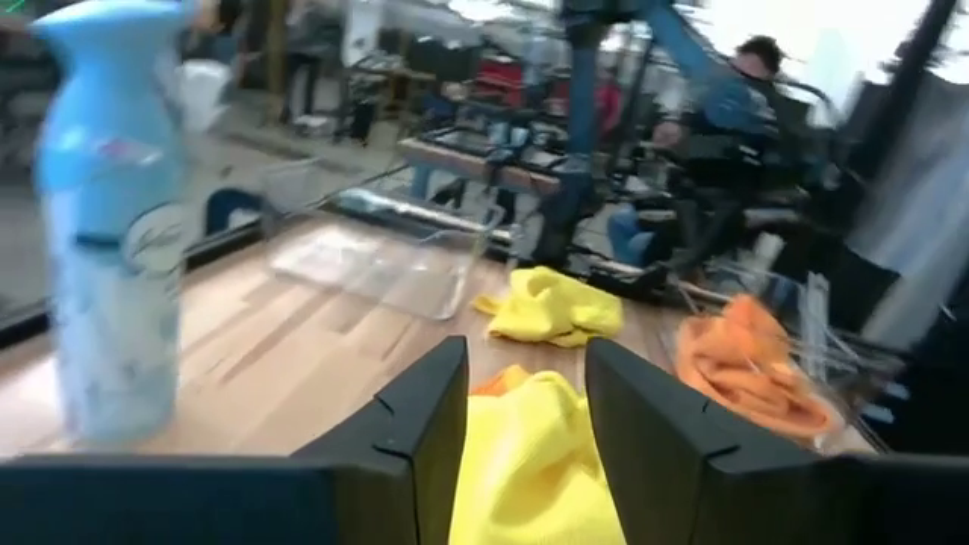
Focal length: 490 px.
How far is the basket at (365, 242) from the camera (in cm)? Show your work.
True size ~ 29.6 cm
Edge pixels: (265, 204), (474, 265)
Size in pixels = sqrt((474 - 265)**2 + (265 - 204)**2) = 218 px
Depth = focal length * true size / size in pixels = 490 * 29.6 / 218 = 66.5 cm
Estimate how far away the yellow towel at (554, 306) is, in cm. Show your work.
True size ~ 17.0 cm
Edge pixels: (479, 296), (620, 316)
Size in pixels = sqrt((620 - 479)**2 + (316 - 296)**2) = 142 px
Depth = focal length * true size / size in pixels = 490 * 17.0 / 142 = 58.7 cm
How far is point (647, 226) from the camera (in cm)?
62.9
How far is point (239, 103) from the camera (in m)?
4.42
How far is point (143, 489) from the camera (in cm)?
3.5
